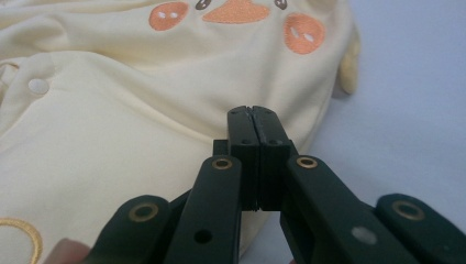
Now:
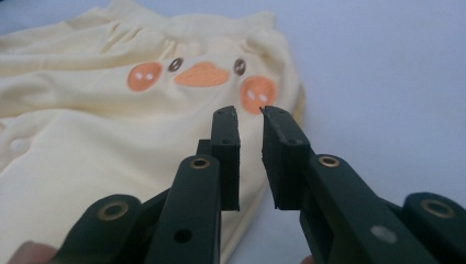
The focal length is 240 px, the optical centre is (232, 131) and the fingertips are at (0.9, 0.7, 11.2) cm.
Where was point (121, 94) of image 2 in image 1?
[142, 33]
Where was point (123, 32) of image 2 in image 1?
out of view
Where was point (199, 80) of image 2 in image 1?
[233, 17]
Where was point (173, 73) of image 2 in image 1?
[201, 10]
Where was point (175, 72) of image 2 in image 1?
[204, 9]
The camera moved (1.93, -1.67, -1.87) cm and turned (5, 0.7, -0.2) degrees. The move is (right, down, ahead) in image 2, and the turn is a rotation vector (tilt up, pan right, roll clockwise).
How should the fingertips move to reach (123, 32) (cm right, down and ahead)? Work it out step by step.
In image 1: out of view, so can't triangulate
Depth: about 21.4 cm
Right of the camera: about -9.8 cm
Down from the camera: about -9.0 cm
Offset = (right, down, depth) - fingertips = (-9.8, -9.0, 21.4) - (0.9, 0.7, 11.2) = (-10.7, -9.7, 10.2) cm
If I closed now, would that point be between the fingertips? no
